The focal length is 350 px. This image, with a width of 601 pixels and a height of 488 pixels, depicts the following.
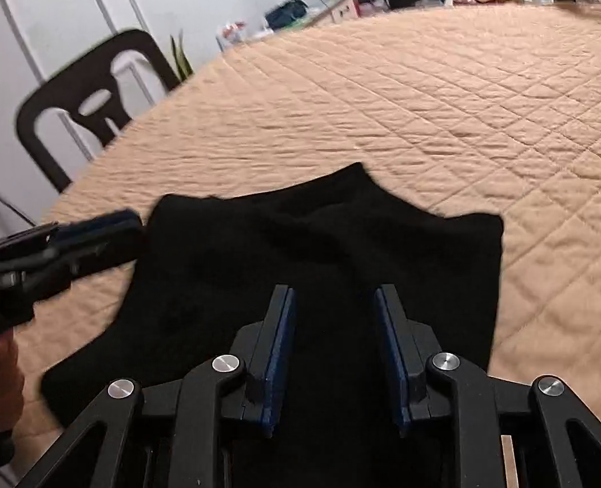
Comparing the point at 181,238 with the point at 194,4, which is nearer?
the point at 181,238

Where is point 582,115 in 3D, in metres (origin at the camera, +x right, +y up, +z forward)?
(0.219, 0.095, 0.195)

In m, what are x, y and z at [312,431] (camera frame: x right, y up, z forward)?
(0.003, -0.068, 0.115)

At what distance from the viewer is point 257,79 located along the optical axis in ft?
1.554

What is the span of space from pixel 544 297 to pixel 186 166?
339mm

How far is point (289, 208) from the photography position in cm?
20.5

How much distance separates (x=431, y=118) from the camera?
0.849 ft

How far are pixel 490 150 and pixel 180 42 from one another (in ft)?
6.355

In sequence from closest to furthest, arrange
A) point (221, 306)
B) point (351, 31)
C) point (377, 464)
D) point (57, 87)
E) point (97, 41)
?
1. point (377, 464)
2. point (221, 306)
3. point (351, 31)
4. point (57, 87)
5. point (97, 41)

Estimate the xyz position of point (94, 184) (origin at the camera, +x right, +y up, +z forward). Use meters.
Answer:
(-0.297, 0.076, 0.437)

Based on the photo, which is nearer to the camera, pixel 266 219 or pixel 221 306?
pixel 221 306

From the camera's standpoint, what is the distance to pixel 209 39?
5.936ft

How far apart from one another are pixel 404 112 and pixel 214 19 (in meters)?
2.089

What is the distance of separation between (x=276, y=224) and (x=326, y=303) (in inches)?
2.23

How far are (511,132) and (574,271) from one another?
0.417 feet

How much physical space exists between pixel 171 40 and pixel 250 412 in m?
2.030

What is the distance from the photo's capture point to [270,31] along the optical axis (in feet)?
6.691

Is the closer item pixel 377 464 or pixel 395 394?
pixel 395 394

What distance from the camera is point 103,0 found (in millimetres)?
1195

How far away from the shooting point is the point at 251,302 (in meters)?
0.162

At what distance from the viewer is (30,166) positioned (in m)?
1.113

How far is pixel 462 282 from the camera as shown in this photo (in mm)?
144

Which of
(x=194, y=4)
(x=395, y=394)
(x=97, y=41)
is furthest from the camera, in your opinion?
(x=194, y=4)
